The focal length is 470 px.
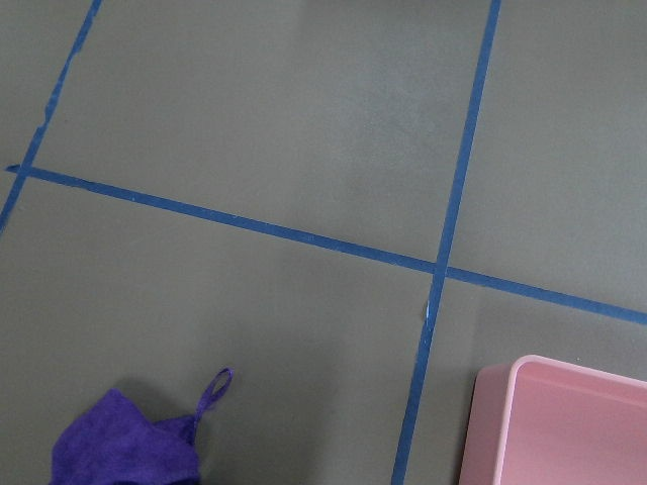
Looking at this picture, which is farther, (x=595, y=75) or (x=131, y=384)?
(x=595, y=75)

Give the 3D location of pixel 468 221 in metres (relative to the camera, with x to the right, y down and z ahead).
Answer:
(0.131, -0.018, 0.426)

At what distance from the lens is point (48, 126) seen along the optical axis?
0.46 meters

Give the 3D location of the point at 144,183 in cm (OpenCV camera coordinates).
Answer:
(-17.1, -5.5, 44.3)

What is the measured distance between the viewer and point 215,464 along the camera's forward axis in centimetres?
38.6

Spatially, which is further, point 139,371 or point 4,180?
point 4,180

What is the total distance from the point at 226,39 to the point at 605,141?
38.3 cm

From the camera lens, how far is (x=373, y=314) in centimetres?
40.9

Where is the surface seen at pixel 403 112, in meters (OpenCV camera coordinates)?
(0.077, -0.124, 0.453)

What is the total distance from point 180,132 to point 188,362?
0.712ft

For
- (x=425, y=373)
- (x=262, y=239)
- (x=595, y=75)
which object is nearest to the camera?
(x=425, y=373)

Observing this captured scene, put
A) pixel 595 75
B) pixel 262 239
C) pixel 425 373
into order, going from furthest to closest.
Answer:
pixel 595 75, pixel 262 239, pixel 425 373

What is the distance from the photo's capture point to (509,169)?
437 millimetres

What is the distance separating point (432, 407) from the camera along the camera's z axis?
39.0 cm

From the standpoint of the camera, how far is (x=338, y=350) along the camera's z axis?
15.88 inches

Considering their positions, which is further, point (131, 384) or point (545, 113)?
point (545, 113)

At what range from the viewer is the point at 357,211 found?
0.43 m

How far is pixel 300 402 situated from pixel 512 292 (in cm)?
20.7

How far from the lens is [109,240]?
0.43m

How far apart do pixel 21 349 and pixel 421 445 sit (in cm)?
35.4

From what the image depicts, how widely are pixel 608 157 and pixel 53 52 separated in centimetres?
55.8

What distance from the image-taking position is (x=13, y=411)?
1.309 feet

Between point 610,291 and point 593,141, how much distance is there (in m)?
0.14
